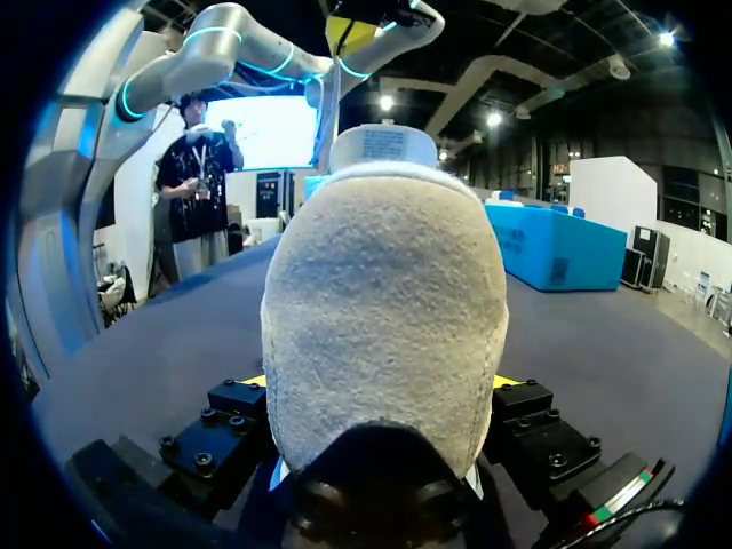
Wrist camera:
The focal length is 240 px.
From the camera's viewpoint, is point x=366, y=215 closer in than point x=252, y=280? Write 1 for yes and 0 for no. 1
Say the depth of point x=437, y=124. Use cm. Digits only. 551.7
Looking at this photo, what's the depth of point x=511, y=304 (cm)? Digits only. 30.0
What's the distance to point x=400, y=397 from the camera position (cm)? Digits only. 5.1
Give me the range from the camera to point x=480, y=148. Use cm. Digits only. 608.9
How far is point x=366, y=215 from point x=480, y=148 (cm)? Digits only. 786.8
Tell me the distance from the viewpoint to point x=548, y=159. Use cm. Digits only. 476.8
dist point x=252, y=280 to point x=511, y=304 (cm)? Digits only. 39.7
